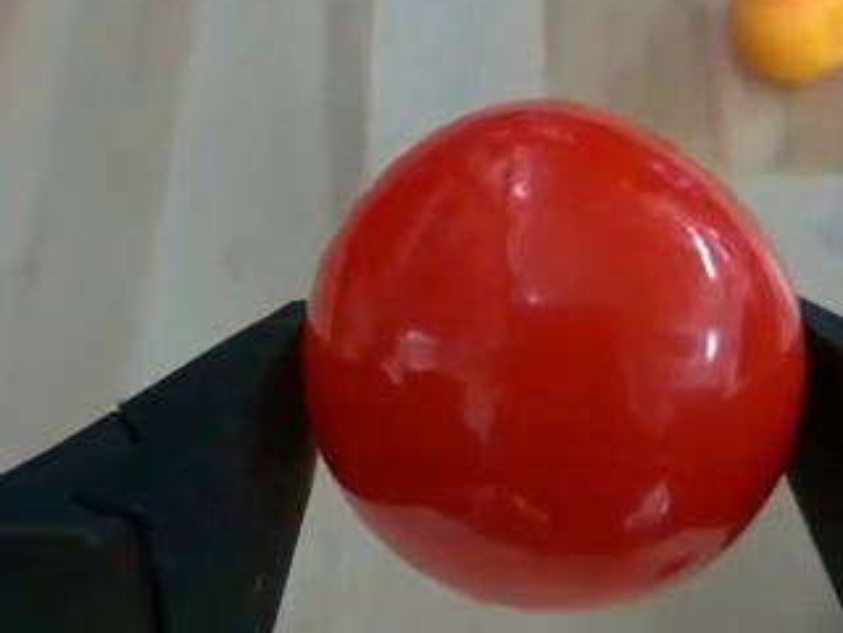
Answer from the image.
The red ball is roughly 5 centimetres across.
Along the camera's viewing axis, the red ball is 8 centimetres out.
